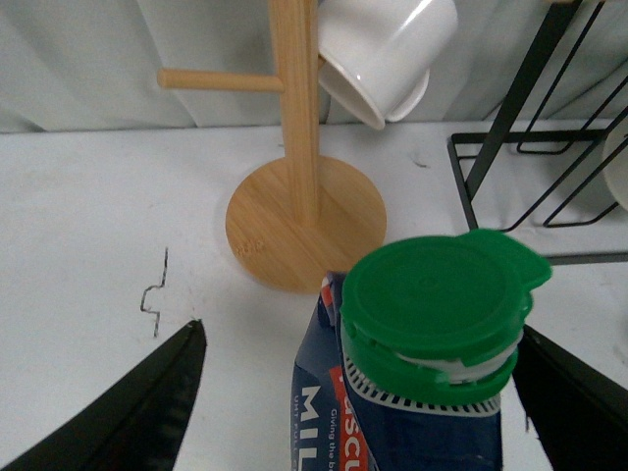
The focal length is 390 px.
Question: does the camera sit more than 50 centimeters from the point at (78, 400)
Answer: no

Question: What's the camera depth reading for the green cap seen at (433, 303)?
Answer: 6.2 centimeters

Question: How much more distant from the viewpoint is the point at (247, 125) than the point at (192, 398)?
Answer: 28.1 centimeters

